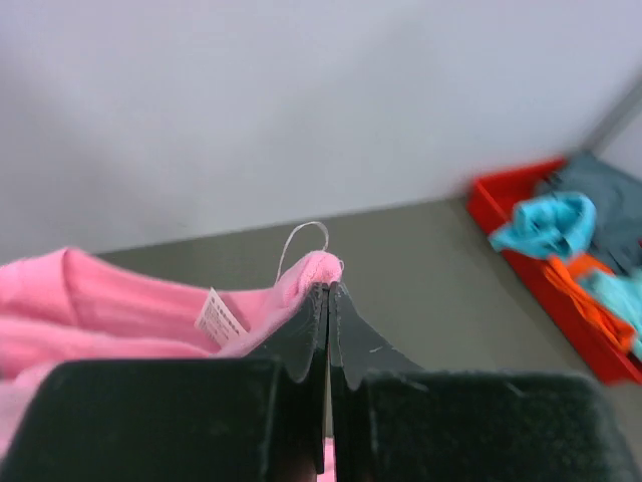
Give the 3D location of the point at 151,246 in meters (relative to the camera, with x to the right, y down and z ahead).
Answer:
(-0.289, 0.008, 0.648)

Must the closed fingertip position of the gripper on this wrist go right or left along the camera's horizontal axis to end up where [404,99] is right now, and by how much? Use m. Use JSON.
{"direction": "right", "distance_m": 0.117}

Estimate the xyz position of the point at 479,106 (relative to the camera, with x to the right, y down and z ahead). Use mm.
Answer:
(258, -226, 653)

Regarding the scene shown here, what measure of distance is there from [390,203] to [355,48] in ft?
1.158

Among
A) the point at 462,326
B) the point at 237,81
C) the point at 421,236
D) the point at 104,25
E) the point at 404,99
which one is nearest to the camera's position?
the point at 104,25

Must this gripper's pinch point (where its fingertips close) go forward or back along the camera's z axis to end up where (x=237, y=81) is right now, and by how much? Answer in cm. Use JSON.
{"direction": "forward", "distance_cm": 32.4}

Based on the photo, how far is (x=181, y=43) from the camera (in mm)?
416

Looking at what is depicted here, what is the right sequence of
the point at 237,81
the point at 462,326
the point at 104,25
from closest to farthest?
the point at 104,25 < the point at 237,81 < the point at 462,326

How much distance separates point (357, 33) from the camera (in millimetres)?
475

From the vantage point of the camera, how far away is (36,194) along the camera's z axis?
19.85 inches

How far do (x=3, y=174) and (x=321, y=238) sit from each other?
1.520 feet

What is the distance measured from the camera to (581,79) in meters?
0.684

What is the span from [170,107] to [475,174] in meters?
0.603

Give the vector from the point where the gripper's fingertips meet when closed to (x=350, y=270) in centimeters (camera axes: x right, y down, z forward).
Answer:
(4.2, 3.2, 54.2)

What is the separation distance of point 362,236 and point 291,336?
65.3 cm

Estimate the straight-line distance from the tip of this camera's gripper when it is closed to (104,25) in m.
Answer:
0.391

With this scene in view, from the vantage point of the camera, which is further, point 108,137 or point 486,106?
point 486,106

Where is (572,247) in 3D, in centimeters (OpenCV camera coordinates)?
(39.7, 0.9, 62.7)

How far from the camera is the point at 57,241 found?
0.578m

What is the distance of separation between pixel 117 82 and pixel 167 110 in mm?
61

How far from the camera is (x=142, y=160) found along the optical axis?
51.7cm

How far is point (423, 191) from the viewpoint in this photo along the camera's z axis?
79.5 cm

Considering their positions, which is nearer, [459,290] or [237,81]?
[237,81]

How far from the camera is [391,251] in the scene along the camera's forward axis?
0.732 metres

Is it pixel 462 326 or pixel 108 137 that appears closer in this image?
pixel 108 137

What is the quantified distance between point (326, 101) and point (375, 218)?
0.290m

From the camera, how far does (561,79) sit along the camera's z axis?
2.196 feet
